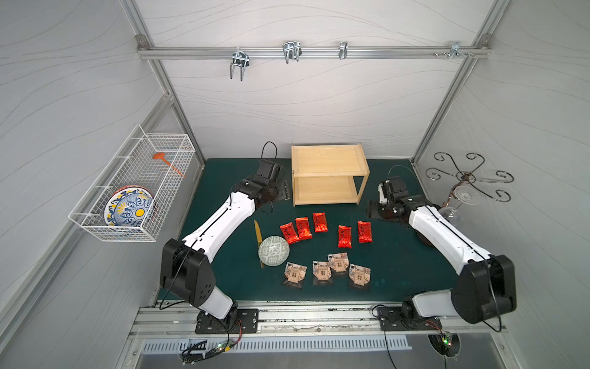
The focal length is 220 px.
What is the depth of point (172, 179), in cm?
68.2
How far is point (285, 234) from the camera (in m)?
0.94
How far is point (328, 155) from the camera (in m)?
0.97
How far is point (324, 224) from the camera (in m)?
0.97
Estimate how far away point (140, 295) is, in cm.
77.4
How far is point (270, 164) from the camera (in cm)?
65.2
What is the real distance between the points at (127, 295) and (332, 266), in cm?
69.5
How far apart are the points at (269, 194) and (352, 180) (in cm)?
61.3
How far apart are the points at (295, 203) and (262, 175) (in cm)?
41.5
